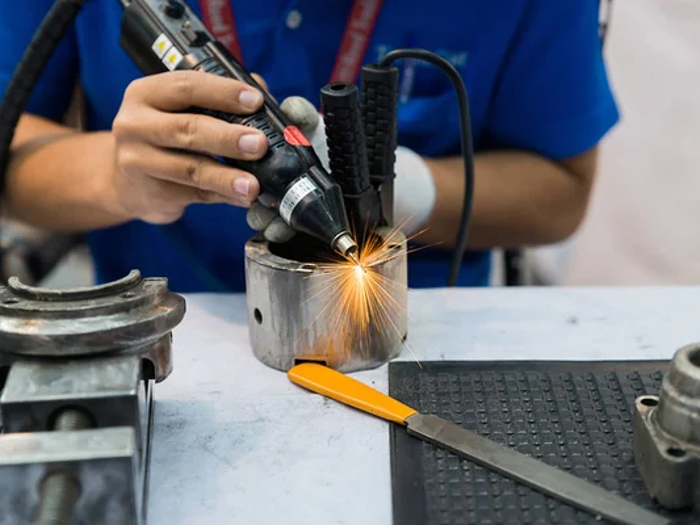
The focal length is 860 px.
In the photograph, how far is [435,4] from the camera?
36.1 inches

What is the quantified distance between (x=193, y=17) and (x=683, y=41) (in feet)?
3.91

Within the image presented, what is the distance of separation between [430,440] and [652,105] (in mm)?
1284

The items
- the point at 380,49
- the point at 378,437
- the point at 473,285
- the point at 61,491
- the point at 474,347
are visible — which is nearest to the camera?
the point at 61,491

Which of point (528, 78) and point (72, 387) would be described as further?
point (528, 78)

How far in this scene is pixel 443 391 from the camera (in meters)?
0.65

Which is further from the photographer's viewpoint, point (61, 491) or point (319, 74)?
point (319, 74)

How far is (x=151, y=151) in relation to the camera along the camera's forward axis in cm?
72

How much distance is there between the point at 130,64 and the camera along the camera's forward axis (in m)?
0.93

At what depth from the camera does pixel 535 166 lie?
1035 mm

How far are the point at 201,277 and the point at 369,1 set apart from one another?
0.37m

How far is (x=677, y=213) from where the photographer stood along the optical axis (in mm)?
1670

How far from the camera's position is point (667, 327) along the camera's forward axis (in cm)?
76

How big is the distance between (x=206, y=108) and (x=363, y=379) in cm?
25

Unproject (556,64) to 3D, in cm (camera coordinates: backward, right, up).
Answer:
(-97, 23, 22)

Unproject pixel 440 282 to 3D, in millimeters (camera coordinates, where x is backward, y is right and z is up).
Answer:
(-1065, 112, -25)

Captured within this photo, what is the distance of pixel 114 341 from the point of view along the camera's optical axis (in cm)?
51

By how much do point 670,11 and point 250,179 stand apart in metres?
1.25

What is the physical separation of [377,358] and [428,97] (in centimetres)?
39

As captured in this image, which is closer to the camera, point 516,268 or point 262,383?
point 262,383

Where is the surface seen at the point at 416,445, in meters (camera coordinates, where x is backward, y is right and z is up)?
(-0.58, 0.05, -0.12)

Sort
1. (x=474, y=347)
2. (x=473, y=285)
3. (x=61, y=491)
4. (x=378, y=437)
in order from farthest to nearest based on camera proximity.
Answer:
(x=473, y=285)
(x=474, y=347)
(x=378, y=437)
(x=61, y=491)

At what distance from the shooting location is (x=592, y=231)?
72.2 inches
